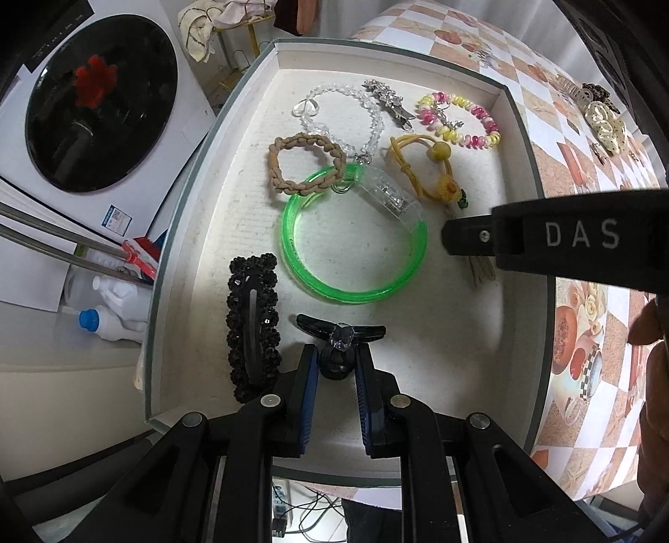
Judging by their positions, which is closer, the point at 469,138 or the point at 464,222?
the point at 464,222

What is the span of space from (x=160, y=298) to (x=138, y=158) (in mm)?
744

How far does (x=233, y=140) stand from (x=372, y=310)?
0.476 ft

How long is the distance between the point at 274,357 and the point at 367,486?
8.0cm

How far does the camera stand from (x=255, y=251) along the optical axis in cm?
14.2

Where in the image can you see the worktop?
(586, 176)

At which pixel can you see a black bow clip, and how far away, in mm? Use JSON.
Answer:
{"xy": [341, 334], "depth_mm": 122}

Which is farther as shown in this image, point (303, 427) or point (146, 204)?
point (146, 204)

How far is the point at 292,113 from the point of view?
0.160 m

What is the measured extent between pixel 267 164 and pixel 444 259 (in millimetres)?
126

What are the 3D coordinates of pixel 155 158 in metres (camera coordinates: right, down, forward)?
(-0.575, -0.403, 0.592)

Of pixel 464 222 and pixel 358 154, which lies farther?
pixel 358 154

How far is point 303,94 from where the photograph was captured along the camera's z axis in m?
0.165

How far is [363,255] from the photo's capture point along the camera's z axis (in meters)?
0.140

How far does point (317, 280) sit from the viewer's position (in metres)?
0.132

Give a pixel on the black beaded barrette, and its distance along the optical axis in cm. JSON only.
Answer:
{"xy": [252, 326], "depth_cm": 12.7}

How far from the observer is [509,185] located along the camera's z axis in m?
0.153

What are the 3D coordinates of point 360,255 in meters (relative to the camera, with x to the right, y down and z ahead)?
(0.012, -0.016, 0.140)

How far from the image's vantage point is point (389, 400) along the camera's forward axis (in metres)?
0.077

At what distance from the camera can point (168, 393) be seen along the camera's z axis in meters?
0.113
